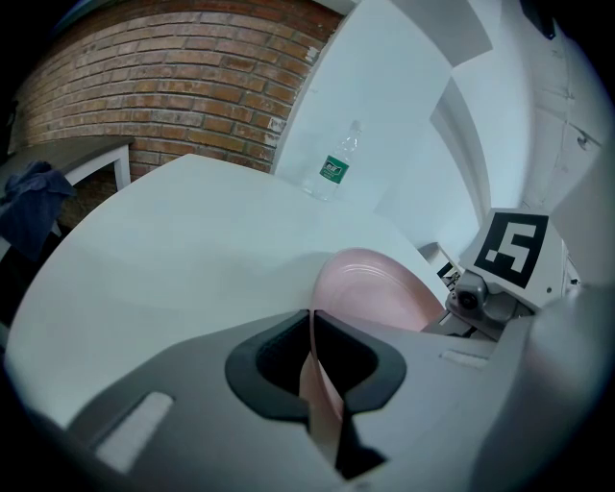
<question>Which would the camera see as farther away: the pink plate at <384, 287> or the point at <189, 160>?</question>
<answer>Probably the point at <189, 160>.</answer>
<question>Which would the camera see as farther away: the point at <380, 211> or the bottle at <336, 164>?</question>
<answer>Probably the point at <380, 211>.</answer>
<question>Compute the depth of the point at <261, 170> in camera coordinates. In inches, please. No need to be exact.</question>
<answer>The point at <261, 170> sits about 22 in away.</answer>
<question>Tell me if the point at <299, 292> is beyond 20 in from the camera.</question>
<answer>No.</answer>
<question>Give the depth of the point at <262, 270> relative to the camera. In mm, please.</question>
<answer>Around 154 mm.</answer>
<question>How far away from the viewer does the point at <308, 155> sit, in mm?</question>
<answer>About 385 mm.</answer>
